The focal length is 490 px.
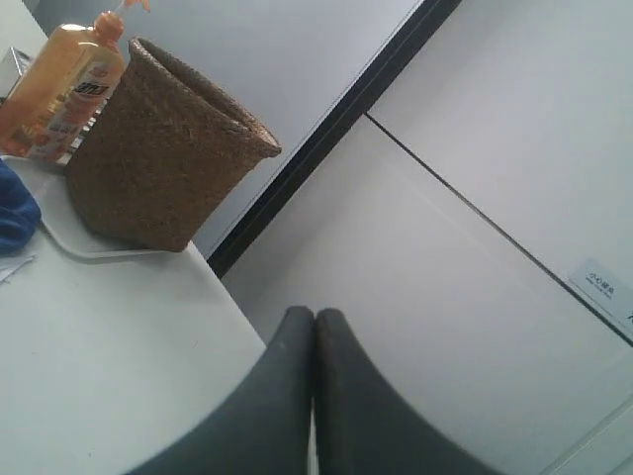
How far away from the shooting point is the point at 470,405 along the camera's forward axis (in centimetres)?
102.7

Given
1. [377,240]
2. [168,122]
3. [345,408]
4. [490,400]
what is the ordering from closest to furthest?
[345,408] → [168,122] → [490,400] → [377,240]

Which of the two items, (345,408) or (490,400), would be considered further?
(490,400)

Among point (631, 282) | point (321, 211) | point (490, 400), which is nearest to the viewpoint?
point (631, 282)

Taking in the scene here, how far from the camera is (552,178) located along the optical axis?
3.368 ft

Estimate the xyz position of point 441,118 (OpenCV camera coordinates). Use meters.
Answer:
(0.301, -0.235, 1.166)

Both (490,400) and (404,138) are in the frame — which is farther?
(404,138)

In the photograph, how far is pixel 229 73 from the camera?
1.376m

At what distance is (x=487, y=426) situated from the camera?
1.005m

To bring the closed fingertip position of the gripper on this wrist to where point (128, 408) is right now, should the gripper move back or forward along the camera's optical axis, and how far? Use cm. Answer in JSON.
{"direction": "forward", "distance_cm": 37.1}

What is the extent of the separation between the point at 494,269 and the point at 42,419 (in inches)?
34.96

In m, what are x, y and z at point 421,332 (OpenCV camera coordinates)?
(0.240, 0.262, 1.104)

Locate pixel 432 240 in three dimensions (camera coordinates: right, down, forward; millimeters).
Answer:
(272, 55, 1129)

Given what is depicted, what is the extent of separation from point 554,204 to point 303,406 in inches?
41.77

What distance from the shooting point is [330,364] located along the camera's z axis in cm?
9.1

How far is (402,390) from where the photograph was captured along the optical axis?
43.41 inches

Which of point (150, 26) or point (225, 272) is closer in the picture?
point (225, 272)

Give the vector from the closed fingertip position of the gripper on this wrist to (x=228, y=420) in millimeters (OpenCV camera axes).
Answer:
(-12, -3, -50)

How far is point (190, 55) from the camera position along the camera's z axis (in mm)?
1471

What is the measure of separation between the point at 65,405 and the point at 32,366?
4.8 cm

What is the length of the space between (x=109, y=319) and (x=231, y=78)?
0.943 m

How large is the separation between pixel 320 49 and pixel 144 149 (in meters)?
0.714

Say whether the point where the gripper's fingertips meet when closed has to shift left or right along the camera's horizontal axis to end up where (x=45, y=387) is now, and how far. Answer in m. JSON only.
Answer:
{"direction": "left", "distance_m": 0.243}

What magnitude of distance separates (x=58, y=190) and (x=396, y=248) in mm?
735

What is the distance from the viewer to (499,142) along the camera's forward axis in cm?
109.1

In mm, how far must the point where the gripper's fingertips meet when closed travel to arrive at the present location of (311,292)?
1155

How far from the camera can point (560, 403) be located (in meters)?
0.951
